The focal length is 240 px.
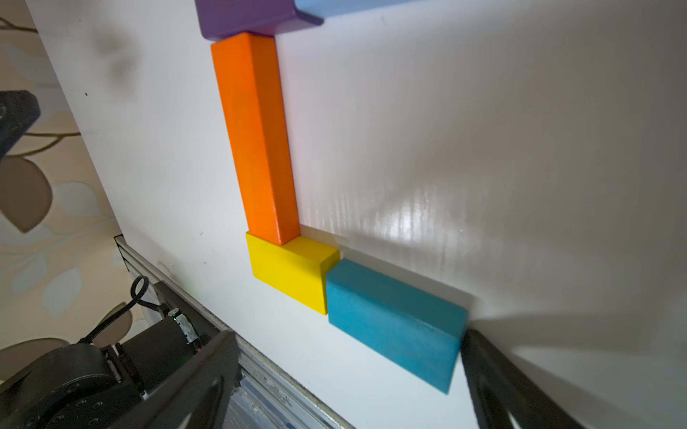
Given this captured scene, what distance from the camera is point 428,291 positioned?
100mm

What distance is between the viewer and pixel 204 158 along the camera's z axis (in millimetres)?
165

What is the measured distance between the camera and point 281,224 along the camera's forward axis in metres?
0.124

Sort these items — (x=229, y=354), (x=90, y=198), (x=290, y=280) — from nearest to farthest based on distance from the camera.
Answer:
1. (x=229, y=354)
2. (x=290, y=280)
3. (x=90, y=198)

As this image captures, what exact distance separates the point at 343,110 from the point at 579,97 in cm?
6.9

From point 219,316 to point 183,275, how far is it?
0.071 metres

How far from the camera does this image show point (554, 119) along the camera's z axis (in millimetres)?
63

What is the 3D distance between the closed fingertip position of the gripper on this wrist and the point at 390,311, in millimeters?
22

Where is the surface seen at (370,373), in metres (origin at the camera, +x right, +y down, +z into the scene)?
(0.014, 0.085, 0.137)

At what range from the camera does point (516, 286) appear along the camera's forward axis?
0.265ft

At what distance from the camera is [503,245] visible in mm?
79

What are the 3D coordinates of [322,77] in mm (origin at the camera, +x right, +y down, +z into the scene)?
(-9, -49, 95)

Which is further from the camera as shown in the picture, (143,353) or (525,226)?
(143,353)

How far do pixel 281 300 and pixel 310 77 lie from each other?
0.130 meters

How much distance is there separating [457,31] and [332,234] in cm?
8.7

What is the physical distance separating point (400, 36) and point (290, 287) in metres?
0.116

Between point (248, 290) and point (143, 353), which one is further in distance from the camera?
point (143, 353)

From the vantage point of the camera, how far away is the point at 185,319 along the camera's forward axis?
30.0 cm

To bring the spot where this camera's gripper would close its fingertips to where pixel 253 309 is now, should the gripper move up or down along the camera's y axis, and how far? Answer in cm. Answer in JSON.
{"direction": "down", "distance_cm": 2.2}

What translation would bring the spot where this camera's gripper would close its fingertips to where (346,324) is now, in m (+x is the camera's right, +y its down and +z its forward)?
(0.000, -0.002, 0.018)

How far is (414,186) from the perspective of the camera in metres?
0.089

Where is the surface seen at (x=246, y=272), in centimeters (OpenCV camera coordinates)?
(-7.5, 4.2, 18.2)

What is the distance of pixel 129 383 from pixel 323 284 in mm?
283

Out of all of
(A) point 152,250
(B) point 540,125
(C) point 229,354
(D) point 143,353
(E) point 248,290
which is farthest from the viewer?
(A) point 152,250

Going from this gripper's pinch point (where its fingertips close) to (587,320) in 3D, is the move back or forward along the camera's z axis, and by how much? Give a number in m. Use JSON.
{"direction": "back", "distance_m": 0.023}

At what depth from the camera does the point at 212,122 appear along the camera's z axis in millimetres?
147

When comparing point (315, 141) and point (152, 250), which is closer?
point (315, 141)
